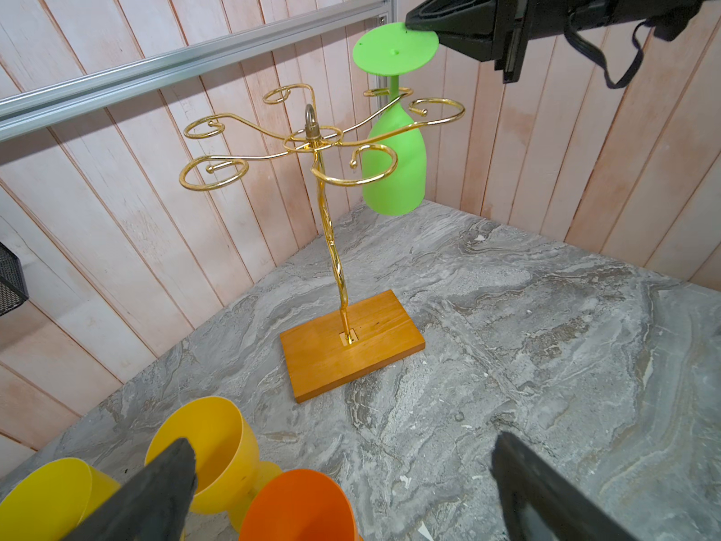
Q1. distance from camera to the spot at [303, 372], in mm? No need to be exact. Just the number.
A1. 455

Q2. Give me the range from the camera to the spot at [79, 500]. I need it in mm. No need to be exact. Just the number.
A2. 273

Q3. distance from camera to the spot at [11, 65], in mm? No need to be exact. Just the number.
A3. 320

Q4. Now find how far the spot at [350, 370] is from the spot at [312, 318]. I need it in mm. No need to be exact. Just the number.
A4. 139

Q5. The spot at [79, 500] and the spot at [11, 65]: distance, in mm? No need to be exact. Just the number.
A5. 443

